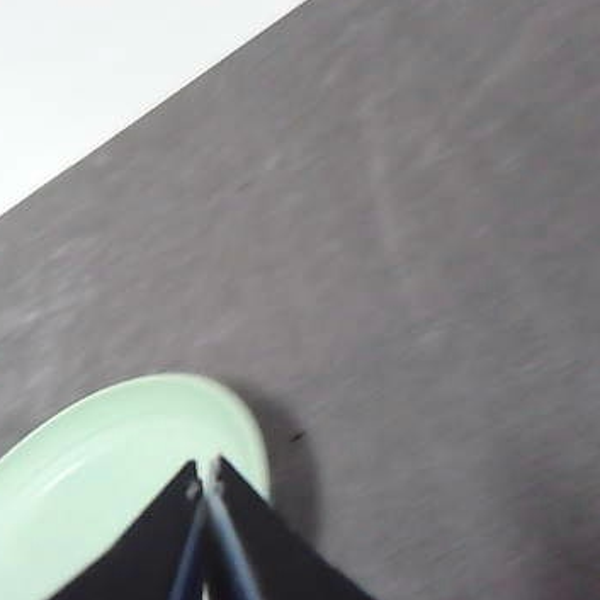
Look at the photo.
The sideways correction needed to align the end effector with the plate at (77, 514) is 6.0cm left.
The plate at (77, 514) appears at a camera distance of 35.6cm.
